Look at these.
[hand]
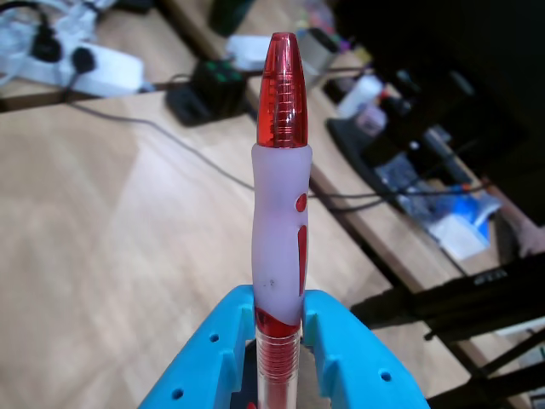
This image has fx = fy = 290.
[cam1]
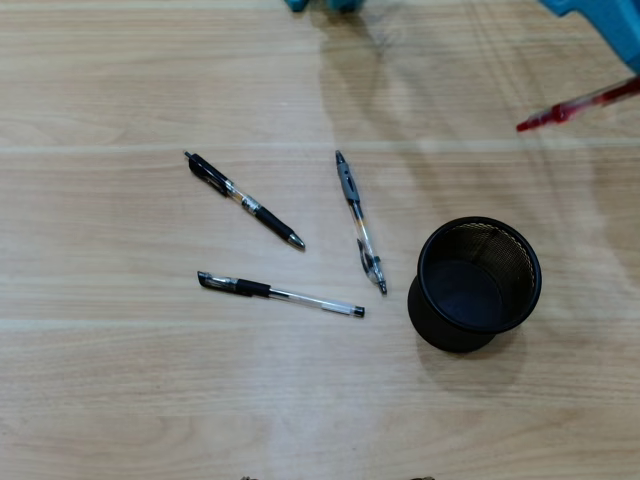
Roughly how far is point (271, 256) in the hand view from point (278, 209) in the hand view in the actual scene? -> 0.8 in
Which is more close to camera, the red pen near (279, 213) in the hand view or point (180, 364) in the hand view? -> point (180, 364) in the hand view
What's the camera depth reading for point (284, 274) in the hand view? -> 4.8 in
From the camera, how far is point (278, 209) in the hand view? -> 4.5 in
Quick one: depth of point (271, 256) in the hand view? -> 4.7 in
